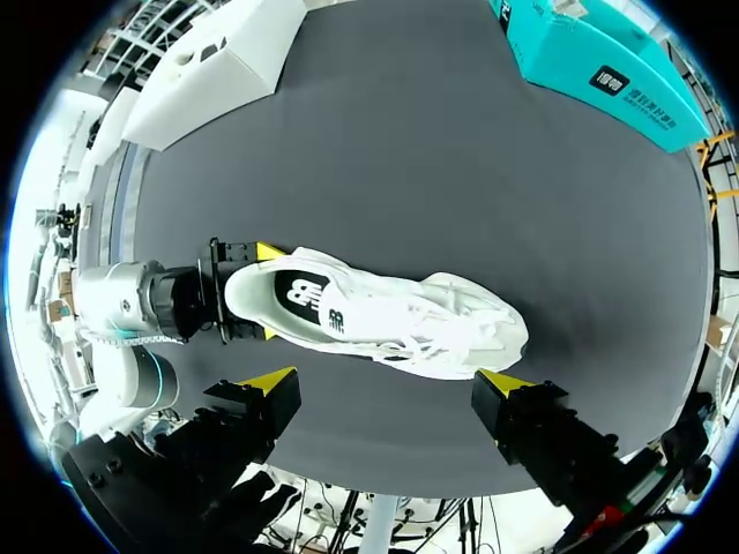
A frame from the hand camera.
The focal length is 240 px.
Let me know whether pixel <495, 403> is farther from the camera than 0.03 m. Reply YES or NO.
YES
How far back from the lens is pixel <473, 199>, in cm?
Depth: 25.1 cm.
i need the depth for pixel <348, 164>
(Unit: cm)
The camera is 26.8 cm from pixel <348, 164>.
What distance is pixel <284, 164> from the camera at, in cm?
Somewhere near 28.0 cm.
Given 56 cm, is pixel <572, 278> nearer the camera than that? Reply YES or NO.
YES
